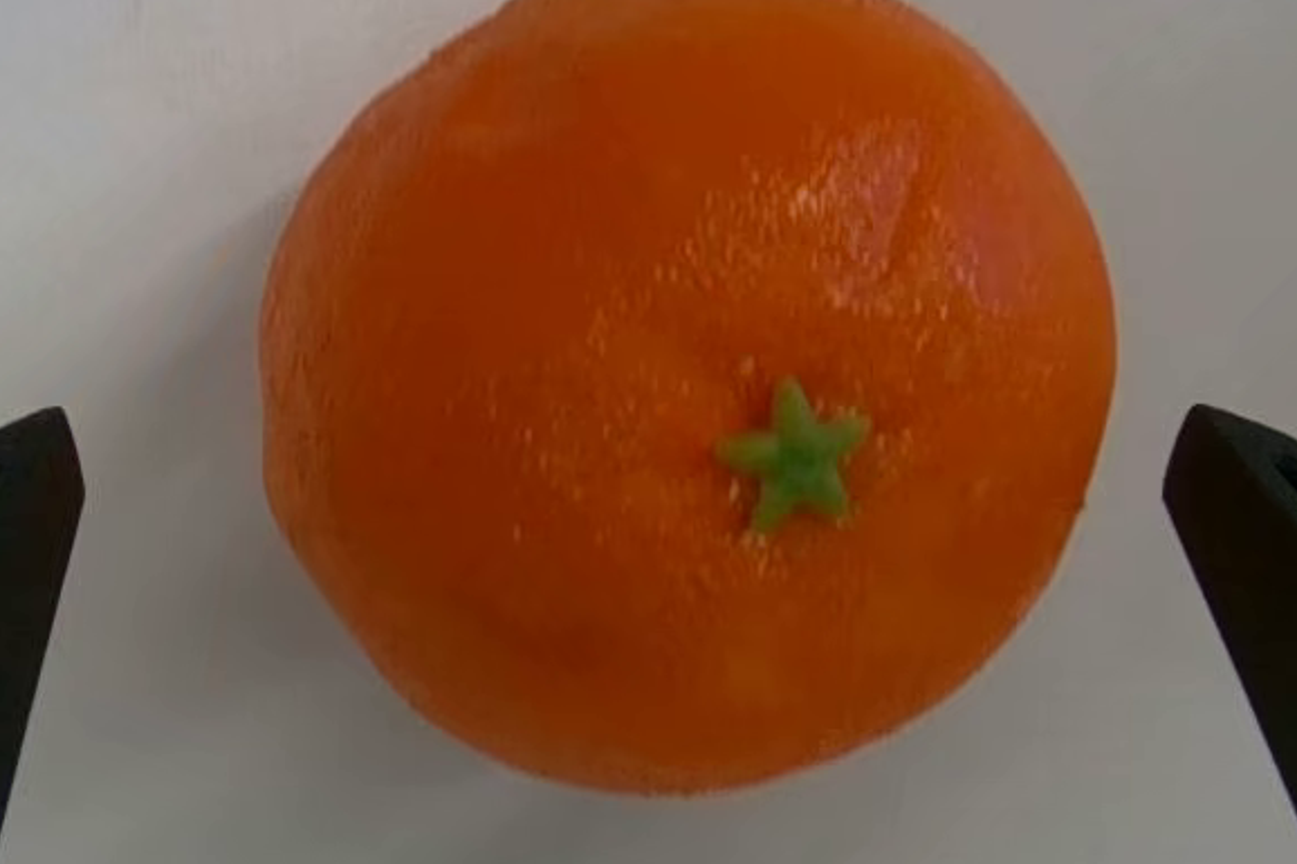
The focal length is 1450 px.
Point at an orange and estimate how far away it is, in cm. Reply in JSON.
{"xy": [687, 335], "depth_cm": 10.3}
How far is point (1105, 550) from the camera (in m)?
0.192
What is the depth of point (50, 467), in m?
0.118
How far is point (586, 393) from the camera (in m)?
0.104
